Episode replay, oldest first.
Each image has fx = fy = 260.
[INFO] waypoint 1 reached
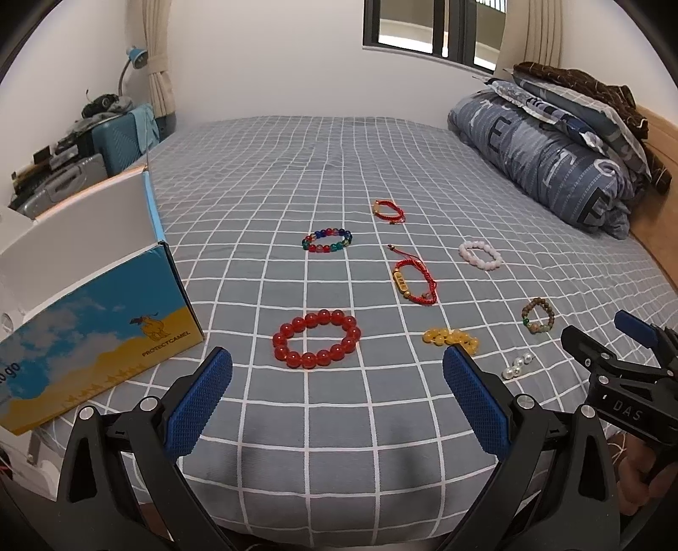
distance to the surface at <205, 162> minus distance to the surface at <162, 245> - 55.4 cm
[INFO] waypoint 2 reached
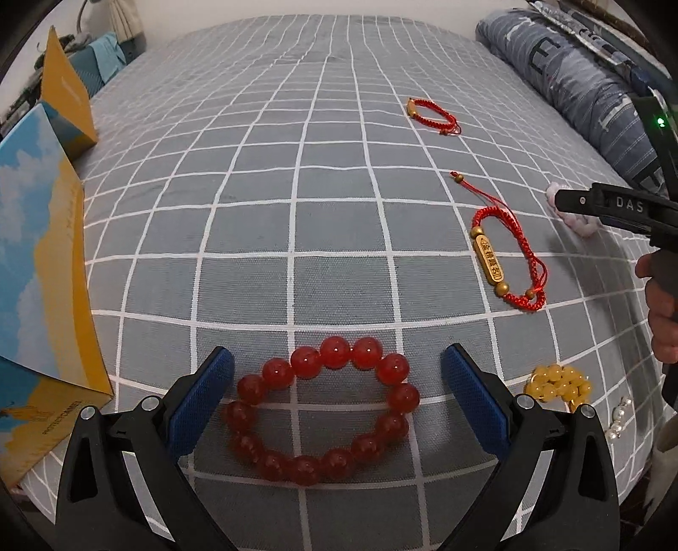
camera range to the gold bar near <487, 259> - 12.7 cm
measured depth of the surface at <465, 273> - 12.8 cm
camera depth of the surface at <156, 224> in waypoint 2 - 13.6 cm
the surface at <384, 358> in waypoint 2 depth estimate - 10.6 cm
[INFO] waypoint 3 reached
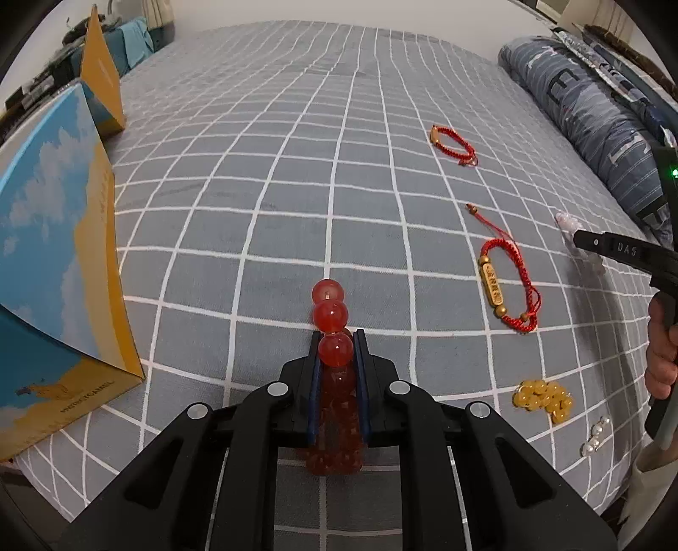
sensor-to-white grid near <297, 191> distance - 18.0 cm
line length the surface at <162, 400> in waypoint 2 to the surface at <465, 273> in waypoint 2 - 14.7 cm
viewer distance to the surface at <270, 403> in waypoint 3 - 6.6 cm
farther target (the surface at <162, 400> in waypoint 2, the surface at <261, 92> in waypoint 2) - the surface at <261, 92> in waypoint 2
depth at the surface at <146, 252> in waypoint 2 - 12.5 cm
